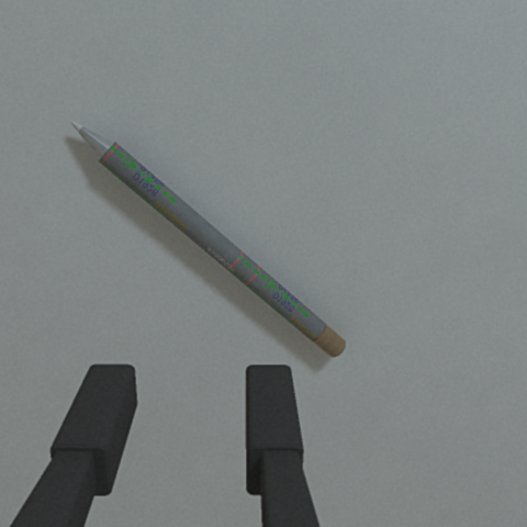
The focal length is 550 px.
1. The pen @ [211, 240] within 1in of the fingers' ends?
No.
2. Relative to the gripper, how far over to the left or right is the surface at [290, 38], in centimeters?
Right by 2.6cm.
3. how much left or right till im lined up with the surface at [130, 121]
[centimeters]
Left by 2.6cm.
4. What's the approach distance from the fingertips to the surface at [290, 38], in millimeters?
Approximately 88mm.
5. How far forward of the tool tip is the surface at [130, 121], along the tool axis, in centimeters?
Approximately 8.7cm.
